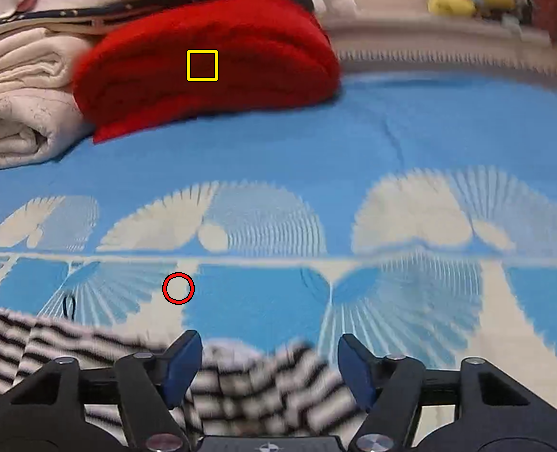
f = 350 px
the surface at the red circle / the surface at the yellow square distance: 48.7 centimetres
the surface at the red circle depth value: 32.5 centimetres
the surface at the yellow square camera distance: 63.5 centimetres
